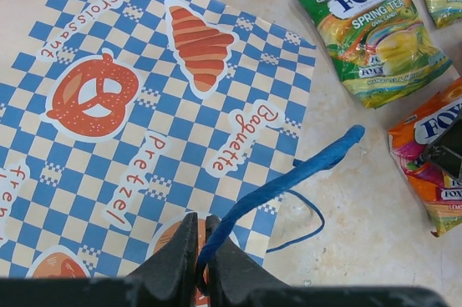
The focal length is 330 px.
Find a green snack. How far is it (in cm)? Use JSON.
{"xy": [383, 52], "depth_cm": 37.4}
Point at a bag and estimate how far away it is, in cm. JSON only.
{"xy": [440, 193], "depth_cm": 36.7}
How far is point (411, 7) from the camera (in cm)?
38.3
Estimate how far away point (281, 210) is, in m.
0.380
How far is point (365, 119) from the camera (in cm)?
39.6
